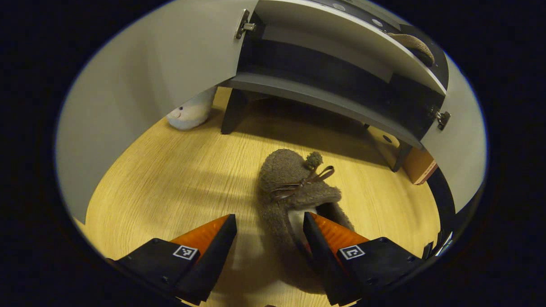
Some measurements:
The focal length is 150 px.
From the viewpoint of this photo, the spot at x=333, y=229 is 9.5cm away.
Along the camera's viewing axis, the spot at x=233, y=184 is 18.1cm out.
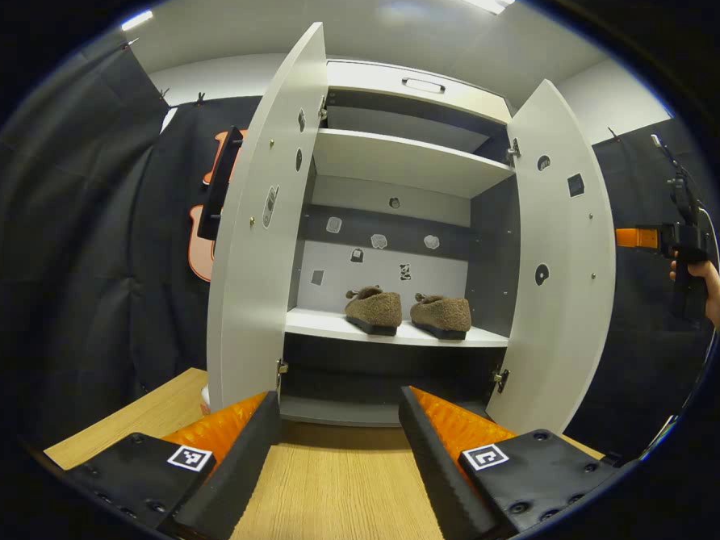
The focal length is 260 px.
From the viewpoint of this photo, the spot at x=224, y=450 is 7.0cm away.
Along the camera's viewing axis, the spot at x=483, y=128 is 55.7cm out.
